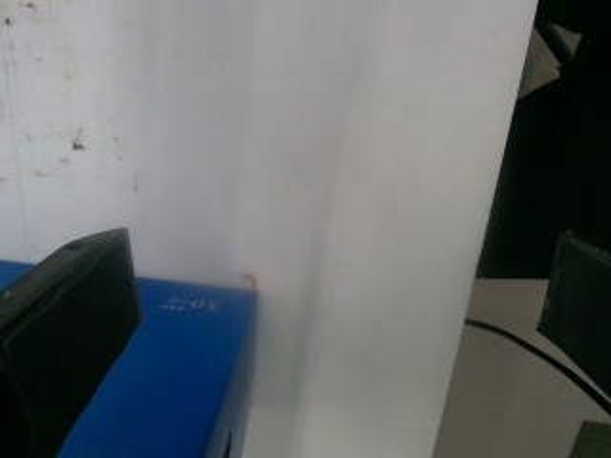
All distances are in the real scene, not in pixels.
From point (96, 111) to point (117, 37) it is 4.5 cm.
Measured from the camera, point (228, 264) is 27.1 cm away.
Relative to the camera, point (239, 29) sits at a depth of 23.0 cm.
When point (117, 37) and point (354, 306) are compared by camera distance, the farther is point (354, 306).
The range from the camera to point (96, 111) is 24.5 cm.
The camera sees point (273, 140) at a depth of 24.7 cm.
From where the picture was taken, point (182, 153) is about 25.1 cm away.
